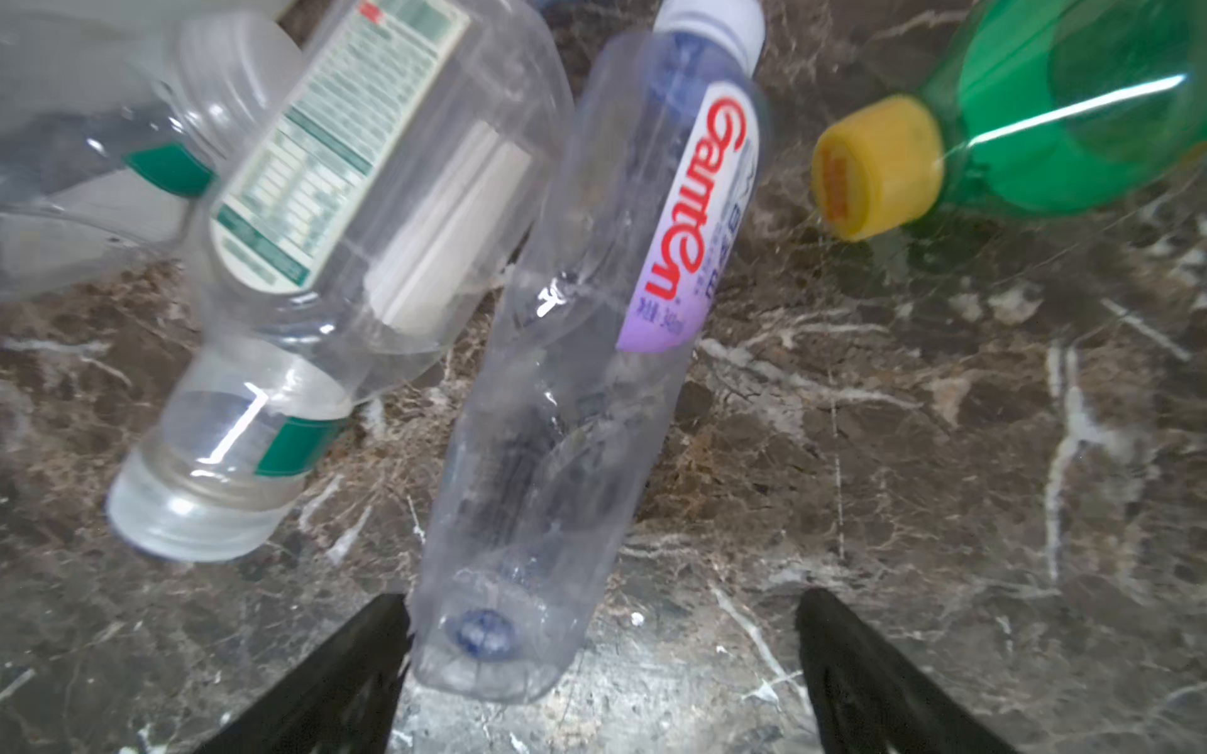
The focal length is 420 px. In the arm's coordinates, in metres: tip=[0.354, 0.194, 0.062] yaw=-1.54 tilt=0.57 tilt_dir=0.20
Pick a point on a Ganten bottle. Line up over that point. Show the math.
Ganten bottle: at (588, 365)
Spot straight below the gripper: (604, 589)
Gap right in the image ≈ -0.002 m
Gap up in the image ≈ 0.052 m
Image right, in the arm's axes = (cos(yaw), sin(yaw)) = (cos(-1.54), sin(-1.54)) = (0.031, -1.000)
Image up, in the arm's axes = (-sin(yaw), cos(yaw)) = (1.000, 0.031)
Move = gap right × image right + gap up × image up = -0.002 × (0.031, -1.000) + 0.052 × (1.000, 0.031) = (0.052, 0.004) m
Goal = tip + move = (0.354, 0.194) + (0.052, 0.004) = (0.406, 0.198) m
Length of the move = √(0.052² + 0.004²) = 0.052 m
Already lined up (within 0.02 m)? 0.052 ≥ 0.02, so no
